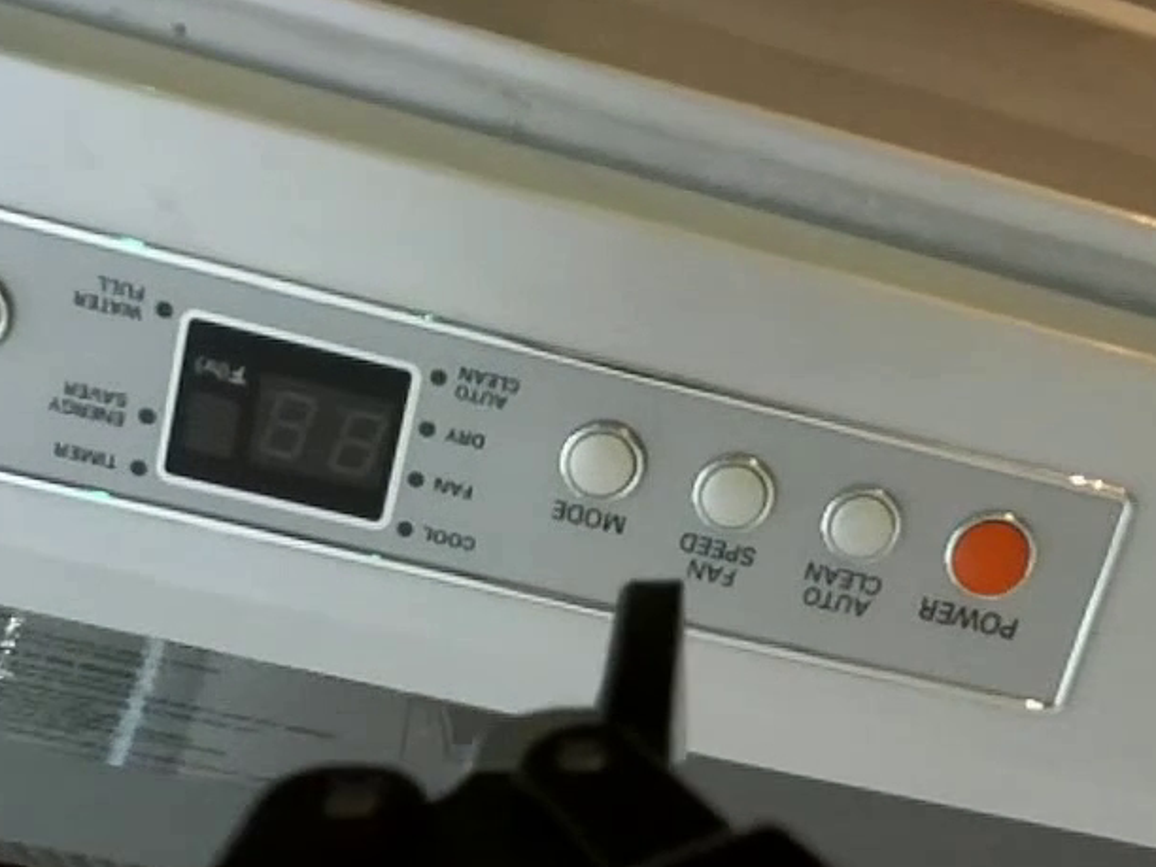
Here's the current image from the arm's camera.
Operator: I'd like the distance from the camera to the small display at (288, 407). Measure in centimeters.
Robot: Around 25.2 cm.
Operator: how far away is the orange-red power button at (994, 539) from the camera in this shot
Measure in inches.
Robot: It's roughly 10.5 in from the lens.
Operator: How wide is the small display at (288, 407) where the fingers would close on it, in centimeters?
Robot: Looks like 4.0 cm.
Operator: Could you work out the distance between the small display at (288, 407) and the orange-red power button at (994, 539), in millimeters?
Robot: Straight line: 135 mm.
